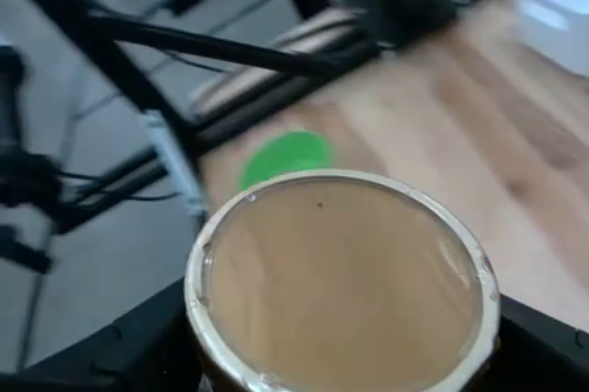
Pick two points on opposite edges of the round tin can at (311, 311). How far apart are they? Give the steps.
Actual size: about 5.7 cm
Opposite edges: (186, 311), (500, 311)
Size in pixels = 500 - 186 = 314 px
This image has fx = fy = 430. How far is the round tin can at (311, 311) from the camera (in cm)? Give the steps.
Distance = focal length * actual size / size in pixels = 430 * 5.7 / 314 = 7.8 cm
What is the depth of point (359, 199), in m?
0.10
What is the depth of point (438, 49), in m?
0.55
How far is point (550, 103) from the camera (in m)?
0.43
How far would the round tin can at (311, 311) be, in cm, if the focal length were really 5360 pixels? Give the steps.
Distance = focal length * actual size / size in pixels = 5360 * 5.7 / 314 = 97.3 cm
